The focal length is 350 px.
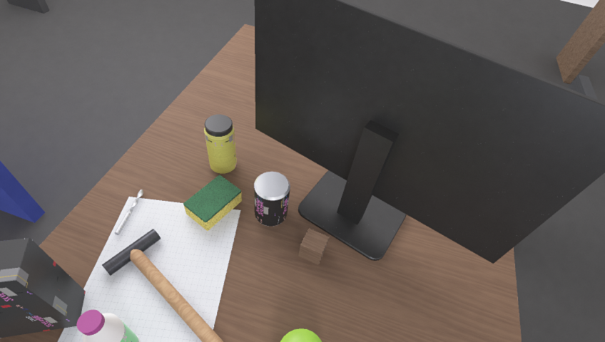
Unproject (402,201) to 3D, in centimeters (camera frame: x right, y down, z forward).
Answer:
(19.9, 6.2, 69.3)

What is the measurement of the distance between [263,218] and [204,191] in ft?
0.47

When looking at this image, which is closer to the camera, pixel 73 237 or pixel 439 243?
pixel 73 237

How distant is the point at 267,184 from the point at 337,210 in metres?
0.18

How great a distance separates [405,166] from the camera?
63.0 centimetres

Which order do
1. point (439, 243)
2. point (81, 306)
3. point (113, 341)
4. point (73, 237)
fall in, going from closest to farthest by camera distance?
point (113, 341) < point (81, 306) < point (73, 237) < point (439, 243)

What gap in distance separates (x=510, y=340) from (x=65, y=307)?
2.623 feet

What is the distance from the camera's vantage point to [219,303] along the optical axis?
25.81 inches

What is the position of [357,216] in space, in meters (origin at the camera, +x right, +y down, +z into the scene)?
(0.122, 0.100, 0.762)

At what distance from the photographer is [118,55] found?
2403 mm

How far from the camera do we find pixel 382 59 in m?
0.52

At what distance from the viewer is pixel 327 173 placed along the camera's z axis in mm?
872

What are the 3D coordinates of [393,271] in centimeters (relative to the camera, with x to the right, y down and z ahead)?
(19.2, 21.2, 73.2)

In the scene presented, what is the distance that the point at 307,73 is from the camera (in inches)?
24.67

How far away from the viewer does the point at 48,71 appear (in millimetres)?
2220

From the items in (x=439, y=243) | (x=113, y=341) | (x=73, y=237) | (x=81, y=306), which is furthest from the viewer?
(x=439, y=243)

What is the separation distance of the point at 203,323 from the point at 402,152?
461 millimetres

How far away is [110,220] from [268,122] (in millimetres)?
400

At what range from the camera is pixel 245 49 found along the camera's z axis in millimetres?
1207

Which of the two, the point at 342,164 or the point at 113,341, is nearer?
the point at 113,341

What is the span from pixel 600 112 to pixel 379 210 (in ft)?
1.54

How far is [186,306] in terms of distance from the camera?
2.036 feet
